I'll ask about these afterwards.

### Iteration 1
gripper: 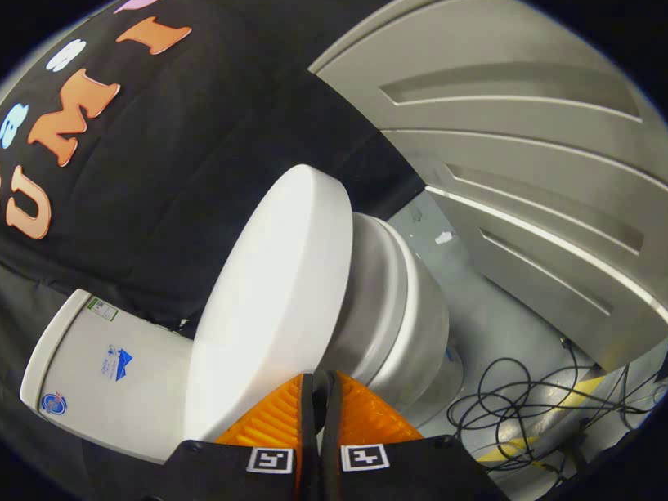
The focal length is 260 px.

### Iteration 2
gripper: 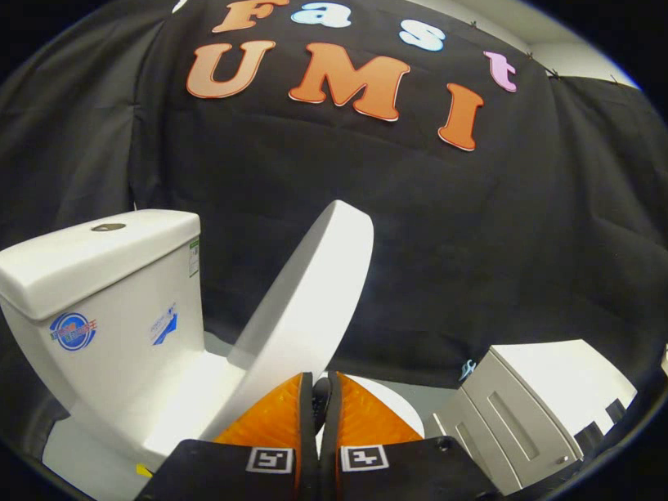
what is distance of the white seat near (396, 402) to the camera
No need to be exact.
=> Depth: 19 in.
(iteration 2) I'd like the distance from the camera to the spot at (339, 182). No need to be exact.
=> Somewhere near 38 in.
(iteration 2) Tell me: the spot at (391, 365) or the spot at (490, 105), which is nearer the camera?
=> That's the spot at (490, 105).

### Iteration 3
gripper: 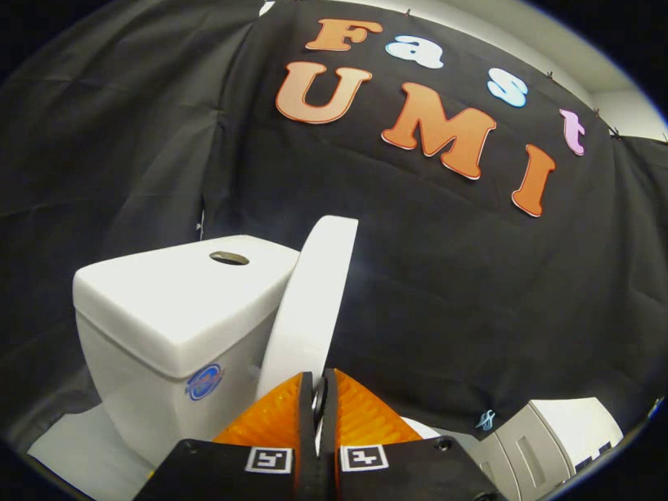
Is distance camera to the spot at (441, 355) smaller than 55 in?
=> Yes
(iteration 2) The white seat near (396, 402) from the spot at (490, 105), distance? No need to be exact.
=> About 50 in, straight-line.
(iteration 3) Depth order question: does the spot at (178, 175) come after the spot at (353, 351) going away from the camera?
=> No

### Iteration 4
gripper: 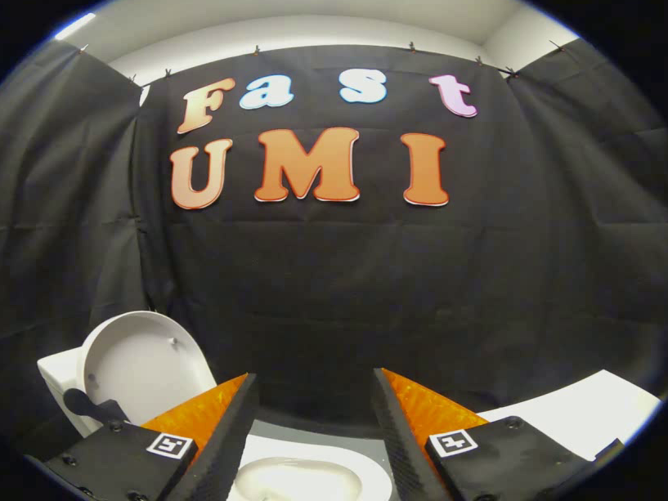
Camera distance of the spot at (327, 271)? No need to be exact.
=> That's 40 in.
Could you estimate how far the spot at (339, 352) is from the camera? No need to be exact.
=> About 41 in.
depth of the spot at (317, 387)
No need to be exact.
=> Somewhere near 42 in.
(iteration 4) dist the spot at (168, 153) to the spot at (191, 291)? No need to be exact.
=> 34 in
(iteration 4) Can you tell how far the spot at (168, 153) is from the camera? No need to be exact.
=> It's 44 in away.
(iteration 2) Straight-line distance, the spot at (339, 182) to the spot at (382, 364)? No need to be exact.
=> The distance is about 41 in.
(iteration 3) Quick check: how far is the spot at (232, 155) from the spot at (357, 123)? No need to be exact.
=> That's roughly 23 in.
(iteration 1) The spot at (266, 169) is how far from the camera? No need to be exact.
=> The camera is 31 in from the spot at (266, 169).
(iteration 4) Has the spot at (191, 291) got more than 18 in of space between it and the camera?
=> Yes
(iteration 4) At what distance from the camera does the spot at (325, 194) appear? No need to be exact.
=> Roughly 40 in.
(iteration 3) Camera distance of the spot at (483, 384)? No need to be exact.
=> 40 in.
